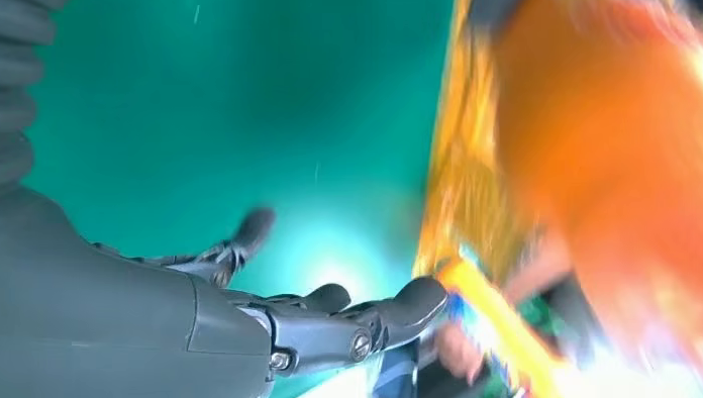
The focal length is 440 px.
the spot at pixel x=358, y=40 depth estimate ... 33.0 cm
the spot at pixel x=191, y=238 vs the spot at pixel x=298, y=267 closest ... the spot at pixel x=191, y=238
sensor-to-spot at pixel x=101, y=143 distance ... 26.6 cm
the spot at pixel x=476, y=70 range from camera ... 39.1 cm
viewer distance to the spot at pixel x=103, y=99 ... 25.1 cm
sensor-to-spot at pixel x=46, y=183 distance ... 26.0 cm
